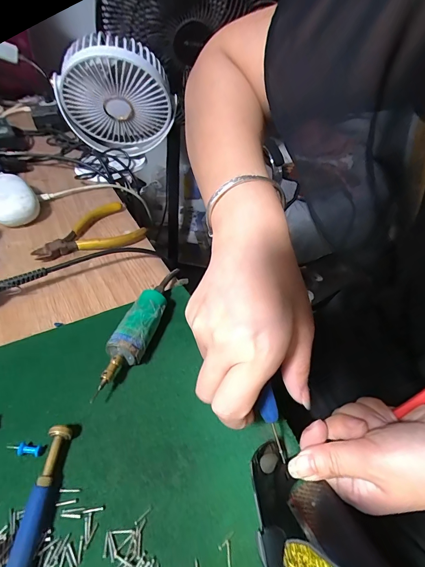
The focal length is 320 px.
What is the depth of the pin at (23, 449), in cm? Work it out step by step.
Edges: (6, 448), (44, 450)
Physical size parallel to the image plane: about 2.5 cm
Apparent size = sqrt((44 - 6)^2 + (450 - 448)^2) = 38 px
Distance from the camera = focal length * physical size / apparent size = 320 * 2.5 / 38 = 21.1 cm
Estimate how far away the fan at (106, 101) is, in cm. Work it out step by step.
Edges: (54, 97), (176, 97)
Physical size parallel to the image plane: about 17.7 cm
Apparent size = 176 - 54 = 122 px
Distance from the camera = focal length * physical size / apparent size = 320 * 17.7 / 122 = 46.4 cm
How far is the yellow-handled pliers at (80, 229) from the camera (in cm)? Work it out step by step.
Edges: (30, 254), (147, 231)
Physical size parallel to the image plane: about 13.9 cm
Apparent size = sqrt((147 - 30)^2 + (254 - 231)^2) = 119 px
Distance from the camera = focal length * physical size / apparent size = 320 * 13.9 / 119 = 37.4 cm
